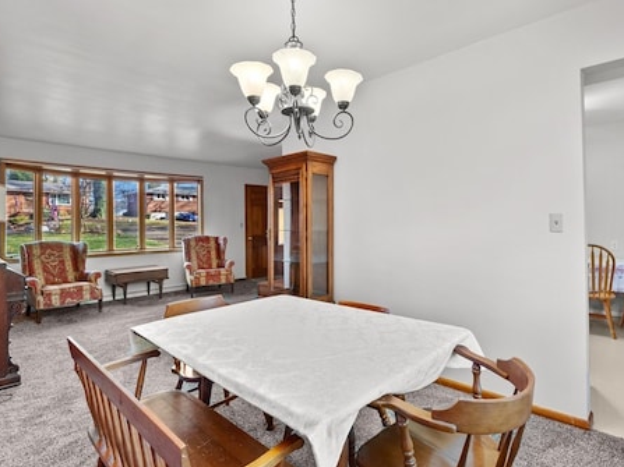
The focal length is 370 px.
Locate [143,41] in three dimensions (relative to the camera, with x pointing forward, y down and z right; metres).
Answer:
(2.67, -1.33, -1.14)

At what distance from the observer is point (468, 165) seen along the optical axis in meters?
2.57

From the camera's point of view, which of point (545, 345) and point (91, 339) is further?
point (91, 339)

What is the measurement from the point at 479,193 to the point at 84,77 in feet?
11.0

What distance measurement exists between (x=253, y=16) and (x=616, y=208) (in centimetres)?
476

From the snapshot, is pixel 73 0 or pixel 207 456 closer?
pixel 207 456

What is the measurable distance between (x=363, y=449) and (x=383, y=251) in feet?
6.51

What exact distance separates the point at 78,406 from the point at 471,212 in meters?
3.01

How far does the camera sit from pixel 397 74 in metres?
3.01

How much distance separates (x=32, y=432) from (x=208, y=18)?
2.69 meters

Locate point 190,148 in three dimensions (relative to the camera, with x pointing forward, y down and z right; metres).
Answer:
(6.05, -1.35, -1.87)

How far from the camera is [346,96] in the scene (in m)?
1.93

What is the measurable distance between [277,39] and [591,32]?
1954 mm

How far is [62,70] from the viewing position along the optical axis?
3.17 metres

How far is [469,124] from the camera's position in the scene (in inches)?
100

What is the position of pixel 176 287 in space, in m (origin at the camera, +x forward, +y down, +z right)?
(7.10, 1.00, -2.43)

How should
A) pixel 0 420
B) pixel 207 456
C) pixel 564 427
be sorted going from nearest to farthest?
pixel 207 456, pixel 564 427, pixel 0 420

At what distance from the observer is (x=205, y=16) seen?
2.31 metres

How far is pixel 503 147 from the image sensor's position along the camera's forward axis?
7.84ft

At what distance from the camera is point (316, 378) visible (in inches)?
49.5

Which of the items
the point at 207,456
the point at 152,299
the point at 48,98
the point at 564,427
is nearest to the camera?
the point at 207,456

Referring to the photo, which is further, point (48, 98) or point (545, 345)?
point (48, 98)

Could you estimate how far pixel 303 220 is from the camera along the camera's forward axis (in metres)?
3.54
